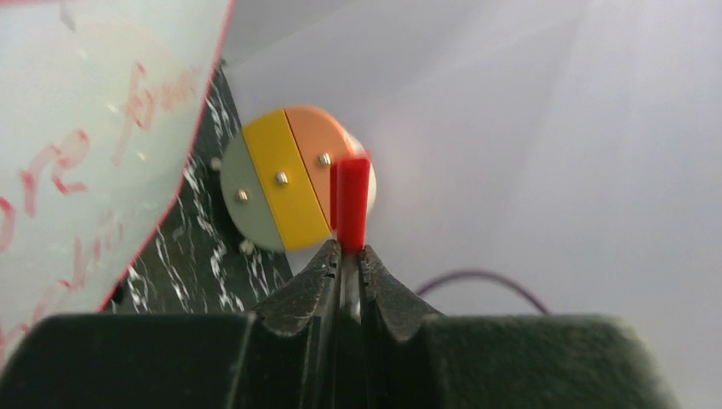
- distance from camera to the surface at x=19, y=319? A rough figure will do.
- Its depth is about 0.20m.
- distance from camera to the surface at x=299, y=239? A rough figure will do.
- Its depth is about 0.59m.
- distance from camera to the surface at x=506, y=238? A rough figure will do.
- Its depth is about 0.70m.
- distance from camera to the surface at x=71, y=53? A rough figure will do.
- Its depth is about 0.15m.
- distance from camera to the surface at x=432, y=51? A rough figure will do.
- Its depth is about 0.75m.
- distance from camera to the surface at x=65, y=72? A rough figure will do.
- Its depth is about 0.15m.
